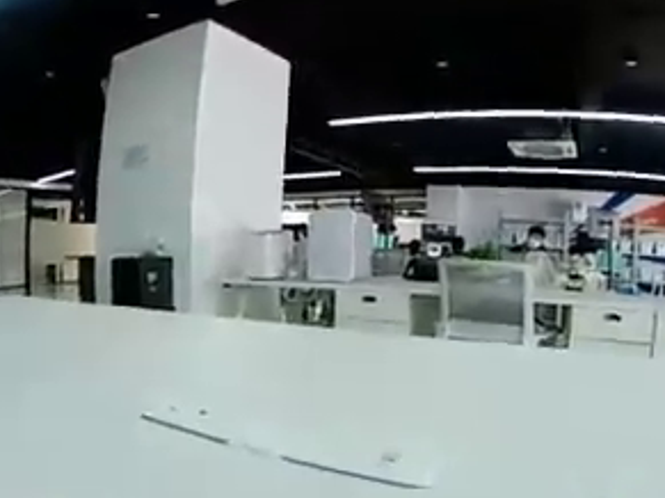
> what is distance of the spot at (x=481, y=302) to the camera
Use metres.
2.146 metres.
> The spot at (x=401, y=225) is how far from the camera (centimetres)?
547.9 centimetres.
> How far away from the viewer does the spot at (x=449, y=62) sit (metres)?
3.949 metres.
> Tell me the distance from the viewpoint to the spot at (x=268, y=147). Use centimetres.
372.9 centimetres.
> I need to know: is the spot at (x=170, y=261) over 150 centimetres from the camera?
Yes.
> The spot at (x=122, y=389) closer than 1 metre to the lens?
Yes.
